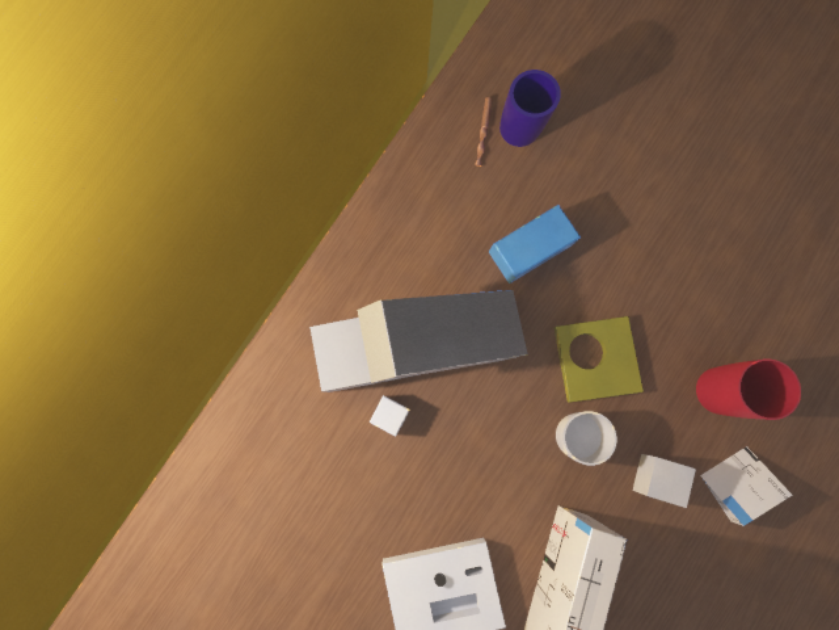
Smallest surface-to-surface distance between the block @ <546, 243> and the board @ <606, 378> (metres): 0.060 meters
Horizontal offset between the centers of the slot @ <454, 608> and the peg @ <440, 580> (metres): 0.028 meters
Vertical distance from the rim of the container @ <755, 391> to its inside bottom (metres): 0.078 meters
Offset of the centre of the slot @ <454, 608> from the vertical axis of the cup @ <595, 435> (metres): 0.197 meters
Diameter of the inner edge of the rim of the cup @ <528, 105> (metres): 0.039 meters
